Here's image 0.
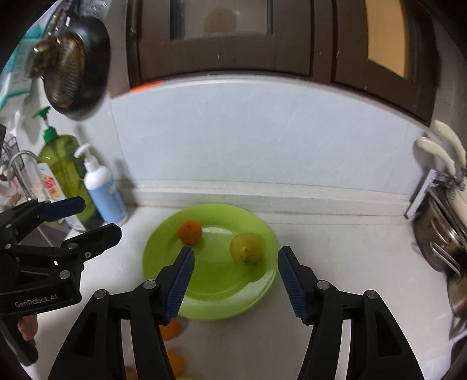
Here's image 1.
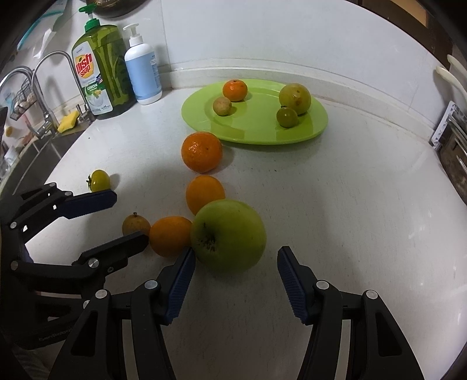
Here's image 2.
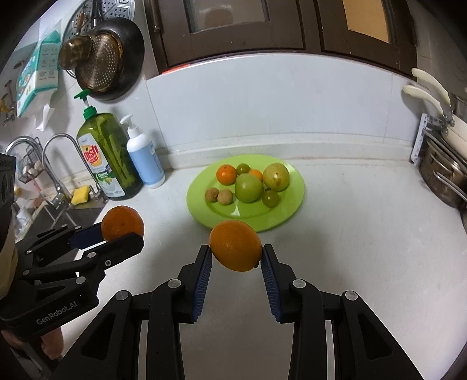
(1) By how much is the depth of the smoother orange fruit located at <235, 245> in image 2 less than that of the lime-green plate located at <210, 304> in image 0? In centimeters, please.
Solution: 10.9
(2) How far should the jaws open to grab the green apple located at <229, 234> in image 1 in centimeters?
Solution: 4.7
